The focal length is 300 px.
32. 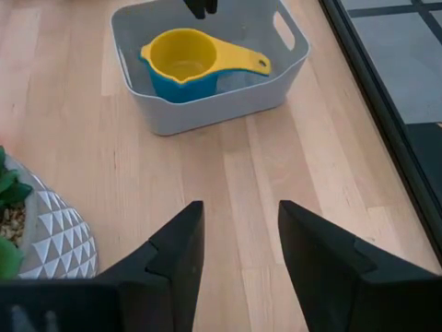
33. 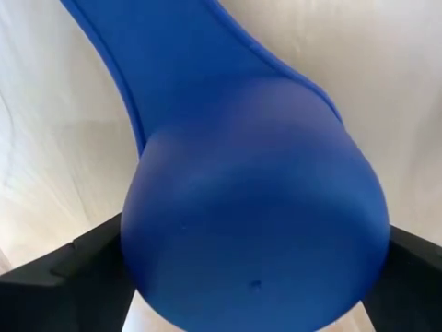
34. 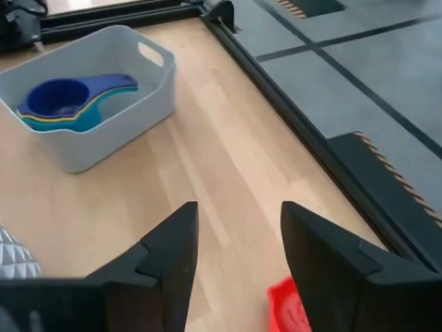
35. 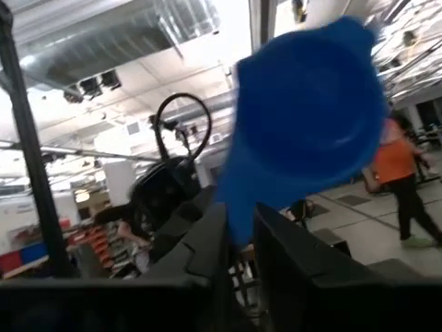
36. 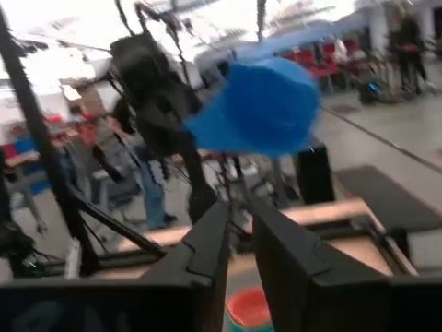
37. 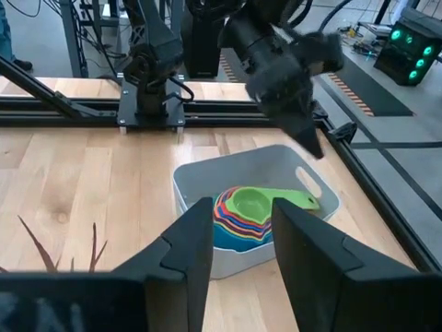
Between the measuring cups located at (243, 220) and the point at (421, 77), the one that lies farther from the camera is the point at (421, 77).
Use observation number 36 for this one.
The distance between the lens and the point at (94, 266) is 82 cm.
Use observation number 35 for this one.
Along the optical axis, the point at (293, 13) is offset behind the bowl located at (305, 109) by 287 cm.
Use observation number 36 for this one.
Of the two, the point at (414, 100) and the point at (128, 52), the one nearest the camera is the point at (128, 52).
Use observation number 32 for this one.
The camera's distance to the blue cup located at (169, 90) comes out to 33 cm.
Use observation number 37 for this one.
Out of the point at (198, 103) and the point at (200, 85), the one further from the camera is the point at (200, 85).
